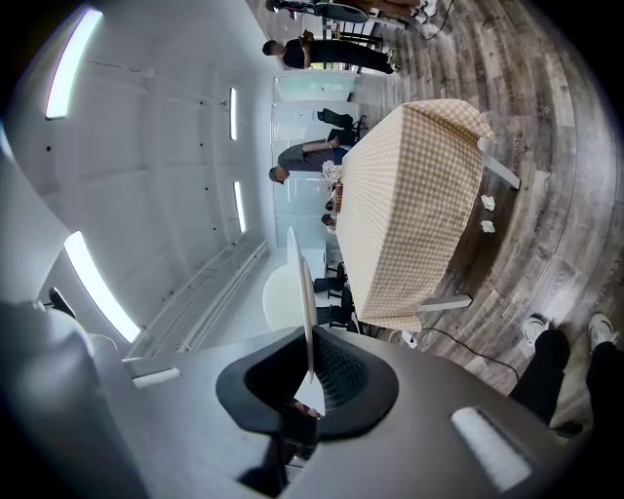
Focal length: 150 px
Input: Depth reading at the point at (420, 315)?
A. 180 centimeters
B. 106 centimeters
Output: B
Input: Could you check if the point at (297, 199) is closer to the camera than 260 centimeters?
A. Yes
B. No
Output: B
Input: is the point at (244, 211) behind the point at (234, 125) depth-wise
A. No
B. Yes
Output: B
Input: Tell me how far into the scene the point at (385, 317) sits, measured from the camera.
A. 63 centimeters
B. 34 centimeters
C. 115 centimeters
Output: A
Input: Please tell me the depth of the point at (377, 128) as seen from the camera.
A. 79 centimeters
B. 43 centimeters
C. 12 centimeters
D. 23 centimeters
Output: B
